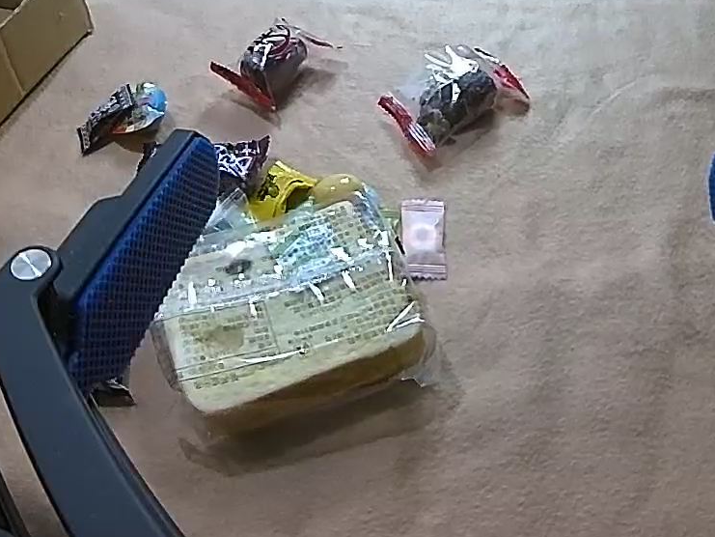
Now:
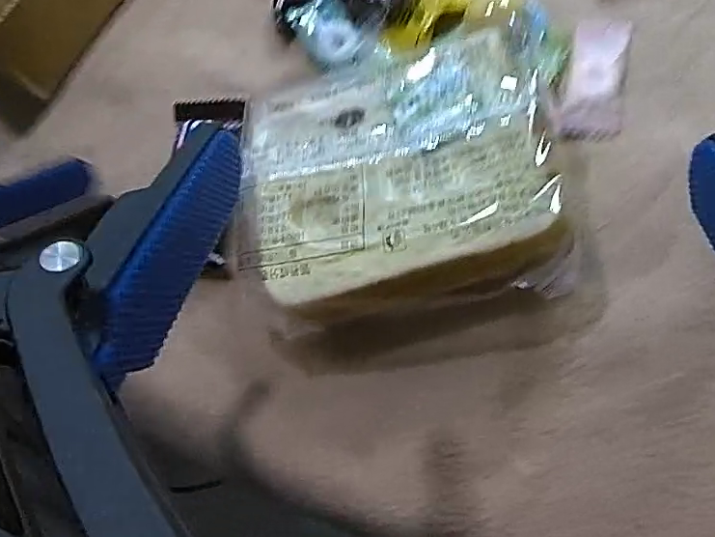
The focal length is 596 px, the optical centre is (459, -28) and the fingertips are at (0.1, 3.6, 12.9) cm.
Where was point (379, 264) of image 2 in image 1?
[287, 373]
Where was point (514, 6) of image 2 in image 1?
[355, 184]
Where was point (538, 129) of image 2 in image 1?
[395, 270]
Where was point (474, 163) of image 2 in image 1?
[353, 293]
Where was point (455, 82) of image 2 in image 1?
[324, 238]
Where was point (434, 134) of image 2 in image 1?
[314, 276]
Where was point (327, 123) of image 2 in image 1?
[222, 270]
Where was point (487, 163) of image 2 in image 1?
[364, 293]
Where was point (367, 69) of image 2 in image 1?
[240, 231]
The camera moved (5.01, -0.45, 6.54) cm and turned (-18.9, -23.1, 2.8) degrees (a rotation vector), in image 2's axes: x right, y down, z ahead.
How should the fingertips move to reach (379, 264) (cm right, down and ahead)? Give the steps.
Match in image 1: (287, 373)
Lens distortion: too large to triangulate
Depth by eye ≈ 15.9 cm
Right of the camera ≈ -2.3 cm
Down from the camera ≈ 8.6 cm
From the fingertips = (right, down, depth) − fingertips = (-2.3, 8.6, 15.9) − (0.1, 3.6, 12.9) = (-2.4, 5.0, 3.0) cm
Is that point where the fingertips would close? no
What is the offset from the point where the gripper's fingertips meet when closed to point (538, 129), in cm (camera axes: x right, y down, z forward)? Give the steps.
Match in image 1: (395, 270)
Lens distortion: too large to triangulate
Depth by eye ≈ 17.8 cm
Right of the camera ≈ 2.4 cm
Down from the camera ≈ 4.9 cm
From the fingertips = (right, down, depth) − fingertips = (2.4, 4.9, 17.8) − (0.1, 3.6, 12.9) = (2.3, 1.3, 4.9) cm
Is that point where the fingertips would close? no
